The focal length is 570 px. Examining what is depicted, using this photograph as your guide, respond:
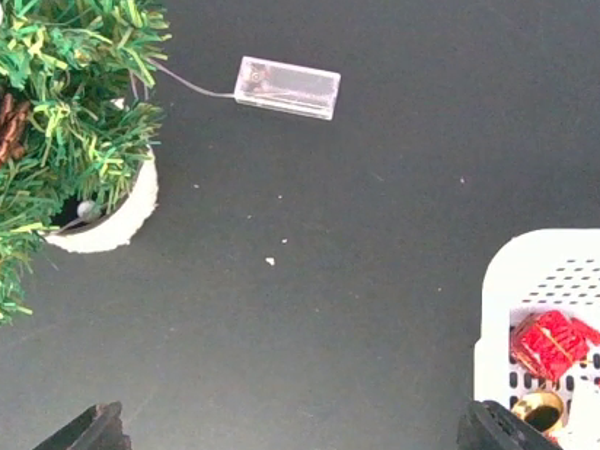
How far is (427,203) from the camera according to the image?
425 millimetres

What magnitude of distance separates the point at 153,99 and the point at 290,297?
0.615 feet

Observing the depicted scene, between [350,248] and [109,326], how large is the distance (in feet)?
0.602

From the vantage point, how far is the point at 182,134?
437mm

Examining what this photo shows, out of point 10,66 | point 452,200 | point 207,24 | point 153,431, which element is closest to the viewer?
point 10,66

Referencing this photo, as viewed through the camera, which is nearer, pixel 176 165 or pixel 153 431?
pixel 153 431

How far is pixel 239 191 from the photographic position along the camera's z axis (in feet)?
1.402

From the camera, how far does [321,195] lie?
0.426m

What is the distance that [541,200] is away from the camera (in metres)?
0.424

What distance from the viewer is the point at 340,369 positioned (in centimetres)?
40.0

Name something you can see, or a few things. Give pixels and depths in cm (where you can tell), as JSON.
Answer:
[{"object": "red present", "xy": [548, 342], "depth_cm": 36.4}, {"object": "white basket", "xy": [503, 267], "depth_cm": 31.0}, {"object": "clear battery box", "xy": [286, 88]}]

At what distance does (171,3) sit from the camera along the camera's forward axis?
460 millimetres

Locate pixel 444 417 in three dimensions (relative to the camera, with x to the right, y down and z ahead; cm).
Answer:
(10.0, 13.2, 39.3)

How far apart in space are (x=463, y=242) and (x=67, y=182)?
11.21 inches

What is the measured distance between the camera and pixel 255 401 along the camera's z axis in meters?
0.396

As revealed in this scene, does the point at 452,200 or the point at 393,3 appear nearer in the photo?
the point at 452,200

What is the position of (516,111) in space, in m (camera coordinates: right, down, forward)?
(0.164, -0.086, 0.439)

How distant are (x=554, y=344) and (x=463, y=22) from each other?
254 mm
